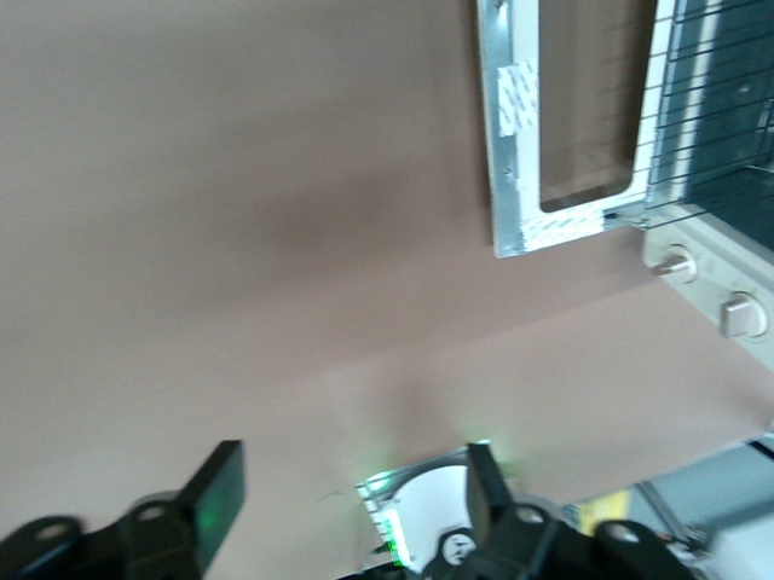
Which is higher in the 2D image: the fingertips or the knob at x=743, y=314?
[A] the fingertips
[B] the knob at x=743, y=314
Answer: B
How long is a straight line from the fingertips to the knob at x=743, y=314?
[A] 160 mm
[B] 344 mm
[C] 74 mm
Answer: B
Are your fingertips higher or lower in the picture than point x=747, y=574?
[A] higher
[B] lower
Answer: A
